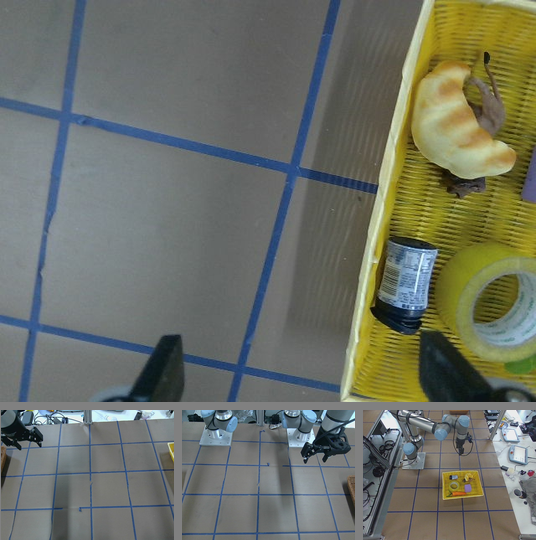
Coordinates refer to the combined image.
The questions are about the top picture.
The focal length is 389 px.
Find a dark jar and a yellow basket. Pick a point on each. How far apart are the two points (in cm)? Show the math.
Dark jar: pixel (404, 280), depth ≈ 37.1 cm
Yellow basket: pixel (379, 251), depth ≈ 37.1 cm
Gap across the image ≈ 3.8 cm
Depth gap = 37.1 - 37.1 = 0.0 cm
Total distance = √(gap across the image² + depth gap²) = √(3.8² + 0.0²) = 3.8 cm
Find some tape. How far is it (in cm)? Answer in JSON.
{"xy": [459, 292], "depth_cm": 37.8}
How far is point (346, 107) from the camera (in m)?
0.388
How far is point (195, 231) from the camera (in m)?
0.414
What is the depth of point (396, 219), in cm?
41.0
